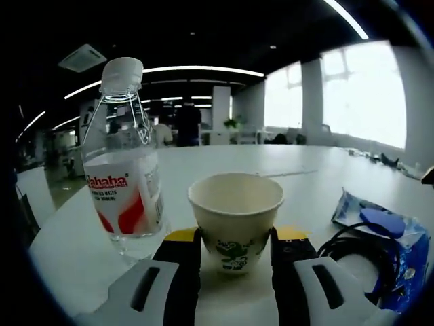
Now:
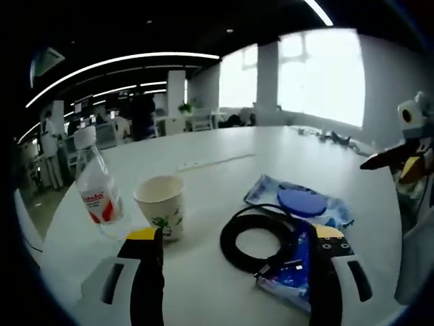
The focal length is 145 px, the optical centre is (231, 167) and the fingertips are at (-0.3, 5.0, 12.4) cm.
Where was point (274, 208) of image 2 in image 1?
[366, 229]
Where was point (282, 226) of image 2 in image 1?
[377, 250]
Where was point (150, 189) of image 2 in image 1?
[215, 193]
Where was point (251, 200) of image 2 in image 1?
[340, 219]
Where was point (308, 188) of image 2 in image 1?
[383, 207]
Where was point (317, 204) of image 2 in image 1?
[399, 224]
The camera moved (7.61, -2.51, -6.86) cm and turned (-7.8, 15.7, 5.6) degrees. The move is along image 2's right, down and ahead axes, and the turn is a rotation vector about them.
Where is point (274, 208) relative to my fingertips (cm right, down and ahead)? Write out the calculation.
Match in image 1: (366, 229)
Lens distortion: too large to triangulate
Estimated depth ≈ 24.1 cm
Right of the camera ≈ 7.6 cm
Down from the camera ≈ 7.3 cm
From the fingertips = (right, down, depth) - fingertips = (7.6, 7.3, 24.1) - (-0.3, 5.0, 12.4) = (7.9, 2.3, 11.7) cm
Between the fingers? no
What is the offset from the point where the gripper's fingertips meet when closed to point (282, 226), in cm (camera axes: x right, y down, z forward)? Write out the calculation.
Match in image 1: (377, 250)
Lens distortion: too large to triangulate
Estimated depth ≈ 20.3 cm
Right of the camera ≈ 8.0 cm
Down from the camera ≈ 9.2 cm
From the fingertips = (right, down, depth) - fingertips = (8.0, 9.2, 20.3) - (-0.3, 5.0, 12.4) = (8.3, 4.2, 7.9) cm
Between the fingers? no
